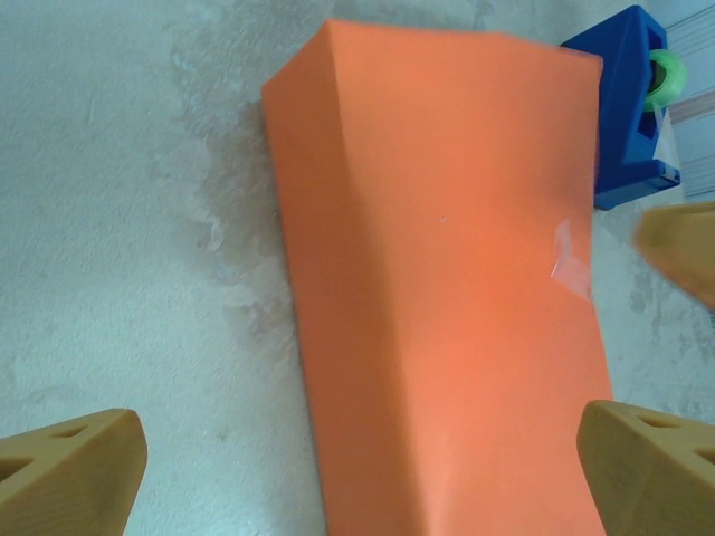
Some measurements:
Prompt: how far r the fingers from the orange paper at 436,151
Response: 11.3 cm

